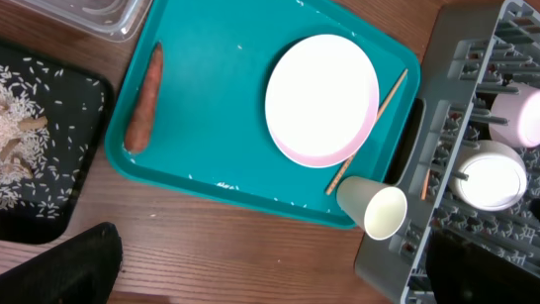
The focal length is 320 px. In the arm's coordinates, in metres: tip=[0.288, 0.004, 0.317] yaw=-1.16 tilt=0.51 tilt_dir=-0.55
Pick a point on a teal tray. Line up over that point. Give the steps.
Teal tray: pixel (235, 10)
Where the gripper would land: (162, 111)
Gap right in the image: about 0.092 m
Gap up in the image: about 0.123 m
Image right, in the arm's axes = (cos(yaw), sin(yaw)) = (cos(-1.16), sin(-1.16)) = (0.399, -0.917)
Image up, in the arm's axes = (-sin(yaw), cos(yaw)) = (0.917, 0.399)
Move = gap right * image right + gap up * image up = 0.092 * (0.399, -0.917) + 0.123 * (0.917, 0.399) = (0.149, -0.035) m
Target = tip + move = (0.288, 0.004) + (0.149, -0.035) = (0.437, -0.031) m
Distance to move = sqrt(0.149^2 + (-0.035)^2) = 0.153 m
Already lined up (within 0.02 m)? 0.153 >= 0.02, so no
